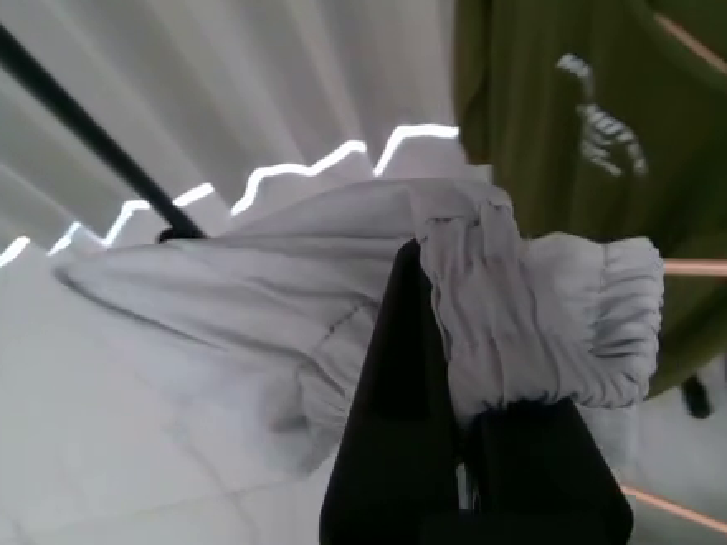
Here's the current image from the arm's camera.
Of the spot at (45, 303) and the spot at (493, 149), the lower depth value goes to the spot at (493, 149).
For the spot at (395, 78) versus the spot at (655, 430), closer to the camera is the spot at (655, 430).
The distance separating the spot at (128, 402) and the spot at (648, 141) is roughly 1.26 meters.
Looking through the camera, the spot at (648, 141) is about 0.45 meters away.
